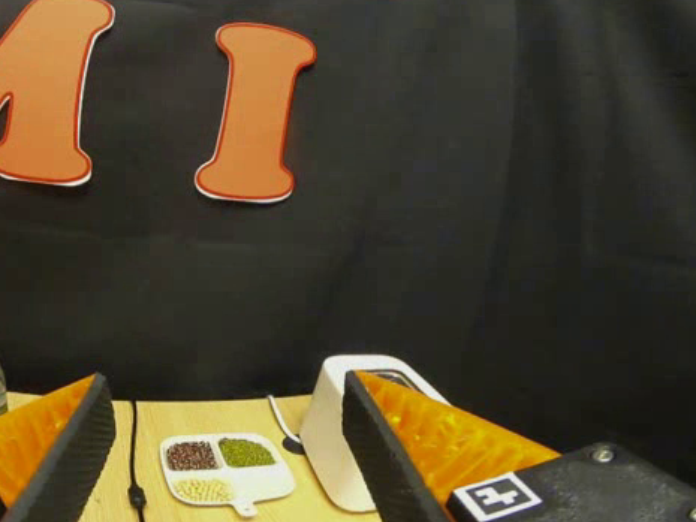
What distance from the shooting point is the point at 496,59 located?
2.787ft

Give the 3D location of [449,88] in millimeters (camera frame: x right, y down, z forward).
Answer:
(189, -324, 794)

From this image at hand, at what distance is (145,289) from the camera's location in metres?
0.600

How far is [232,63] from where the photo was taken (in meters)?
0.587

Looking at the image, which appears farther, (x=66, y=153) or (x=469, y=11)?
(x=469, y=11)

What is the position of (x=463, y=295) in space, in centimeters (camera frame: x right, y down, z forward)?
(21.6, 7.3, 89.7)

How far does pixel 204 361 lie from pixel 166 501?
0.289m

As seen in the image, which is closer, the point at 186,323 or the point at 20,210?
the point at 20,210

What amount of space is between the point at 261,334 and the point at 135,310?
18.6 centimetres

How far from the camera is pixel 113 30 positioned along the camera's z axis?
50.4 centimetres

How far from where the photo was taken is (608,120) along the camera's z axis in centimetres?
81.7

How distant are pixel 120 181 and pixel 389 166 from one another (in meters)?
0.402

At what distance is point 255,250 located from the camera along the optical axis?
663mm

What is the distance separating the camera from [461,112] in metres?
0.817

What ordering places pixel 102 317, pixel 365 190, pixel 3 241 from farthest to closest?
pixel 365 190 > pixel 102 317 > pixel 3 241

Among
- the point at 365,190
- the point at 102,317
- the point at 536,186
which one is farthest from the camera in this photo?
the point at 536,186

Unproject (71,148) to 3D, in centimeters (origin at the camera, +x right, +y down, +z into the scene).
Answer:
(-33.0, -15.3, 51.4)

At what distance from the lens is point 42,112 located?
1.593 feet

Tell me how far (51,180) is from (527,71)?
0.905 meters

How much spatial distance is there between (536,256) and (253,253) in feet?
1.785

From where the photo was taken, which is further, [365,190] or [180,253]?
[365,190]

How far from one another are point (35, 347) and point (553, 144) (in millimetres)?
959

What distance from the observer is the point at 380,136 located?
2.405 feet
